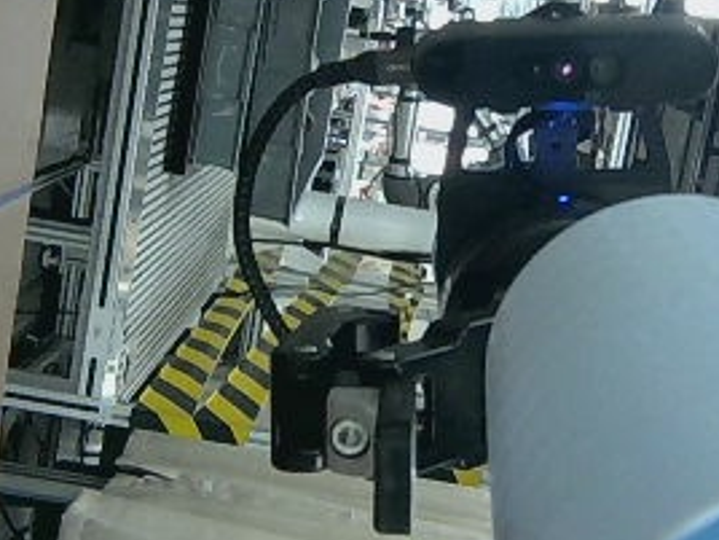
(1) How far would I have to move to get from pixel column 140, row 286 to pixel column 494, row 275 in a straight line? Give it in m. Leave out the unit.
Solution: 1.825
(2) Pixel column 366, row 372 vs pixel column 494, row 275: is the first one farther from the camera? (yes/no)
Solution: No
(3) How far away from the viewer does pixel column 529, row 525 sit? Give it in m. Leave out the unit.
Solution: 0.150
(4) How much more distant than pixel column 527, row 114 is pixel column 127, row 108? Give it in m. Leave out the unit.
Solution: 1.531
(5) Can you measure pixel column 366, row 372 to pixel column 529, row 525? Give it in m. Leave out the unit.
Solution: 0.143
